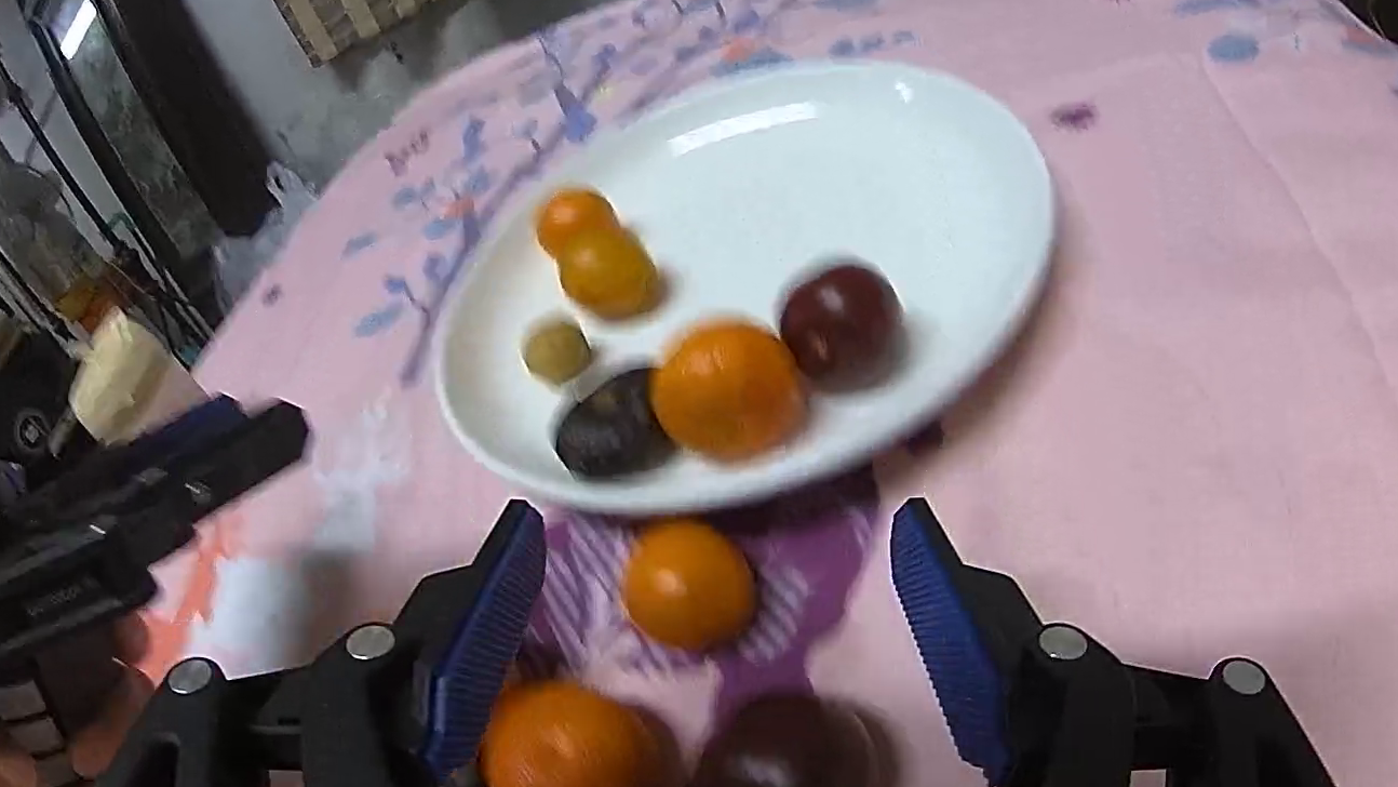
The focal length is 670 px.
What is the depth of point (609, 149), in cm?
35.1
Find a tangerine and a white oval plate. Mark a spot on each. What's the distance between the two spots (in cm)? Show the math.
Tangerine: pixel (725, 392), depth ≈ 18.8 cm
White oval plate: pixel (743, 183), depth ≈ 31.9 cm
Difference in the image plane ≈ 9.2 cm
Depth difference = 31.9 − 18.8 = 13.1 cm
Distance = √(difference in the image plane² + depth difference²) = √(9.2² + 13.1²) = 16.0 cm
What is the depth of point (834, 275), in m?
0.195
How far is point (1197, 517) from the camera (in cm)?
14.0
